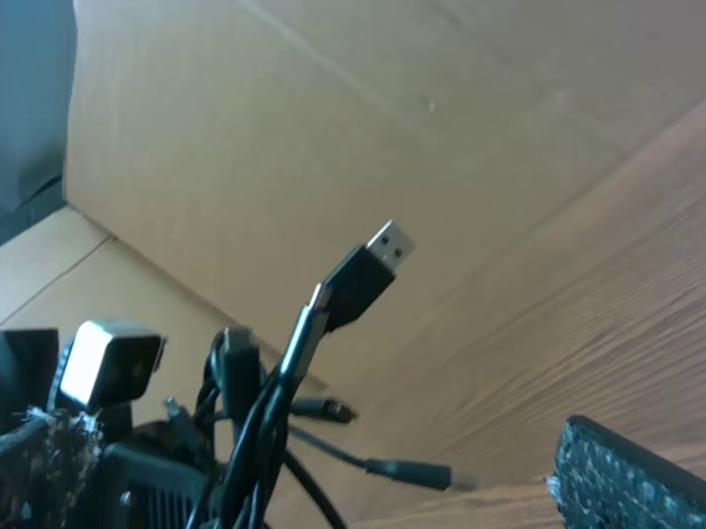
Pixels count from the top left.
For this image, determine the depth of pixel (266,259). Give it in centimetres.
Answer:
Approximately 92.7 cm
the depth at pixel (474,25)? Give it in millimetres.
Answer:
Approximately 537 mm
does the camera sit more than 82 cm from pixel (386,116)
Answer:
No
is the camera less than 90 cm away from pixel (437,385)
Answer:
Yes
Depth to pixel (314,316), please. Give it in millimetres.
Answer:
Approximately 138 mm
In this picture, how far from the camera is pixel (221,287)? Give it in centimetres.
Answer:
Approximately 104.3 cm
